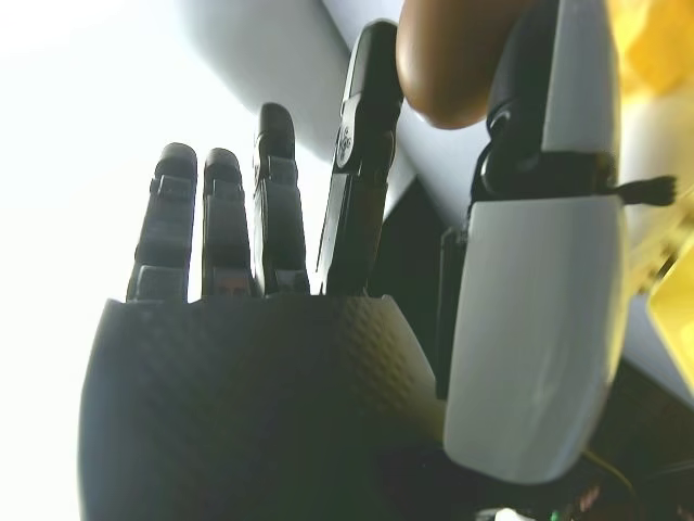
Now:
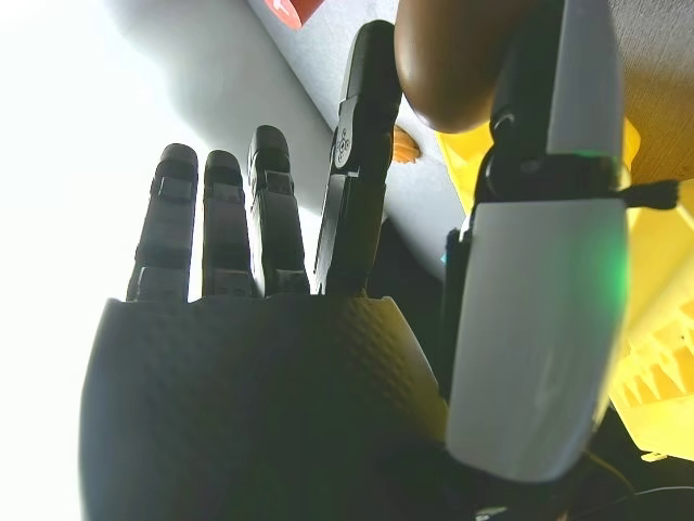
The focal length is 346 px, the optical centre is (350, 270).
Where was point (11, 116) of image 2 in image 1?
[16, 59]
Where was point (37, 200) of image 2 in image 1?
[51, 155]
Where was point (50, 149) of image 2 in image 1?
[60, 97]
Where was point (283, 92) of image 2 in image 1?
[307, 30]
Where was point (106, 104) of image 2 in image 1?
[117, 44]
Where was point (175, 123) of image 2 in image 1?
[191, 65]
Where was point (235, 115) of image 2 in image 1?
[256, 56]
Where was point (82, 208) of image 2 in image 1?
[99, 164]
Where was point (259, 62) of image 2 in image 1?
out of view
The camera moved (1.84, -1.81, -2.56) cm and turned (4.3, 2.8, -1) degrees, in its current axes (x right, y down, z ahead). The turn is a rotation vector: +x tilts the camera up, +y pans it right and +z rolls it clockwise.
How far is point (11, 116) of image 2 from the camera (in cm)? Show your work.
Same point in image 1: (16, 59)
Lens distortion: too large to triangulate
Depth ≈ 26.6 cm
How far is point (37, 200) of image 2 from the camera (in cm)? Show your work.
Same point in image 1: (51, 155)
Lens distortion: too large to triangulate
Depth ≈ 30.5 cm
